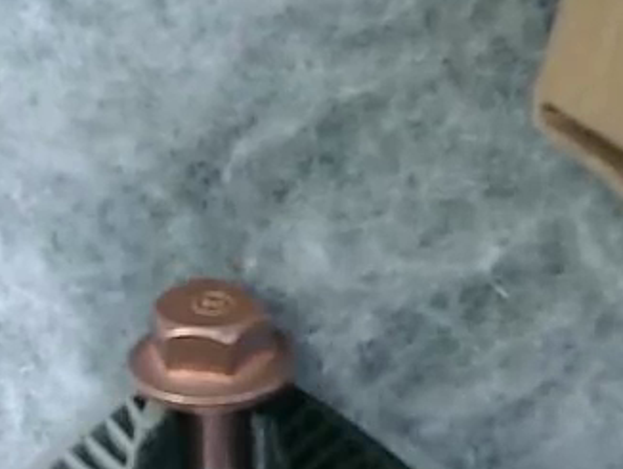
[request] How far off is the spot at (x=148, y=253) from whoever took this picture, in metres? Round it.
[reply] Estimated at 0.11 metres.
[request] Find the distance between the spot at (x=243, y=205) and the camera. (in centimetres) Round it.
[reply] Around 11 centimetres.
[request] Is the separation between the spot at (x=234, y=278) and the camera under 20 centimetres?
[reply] Yep.
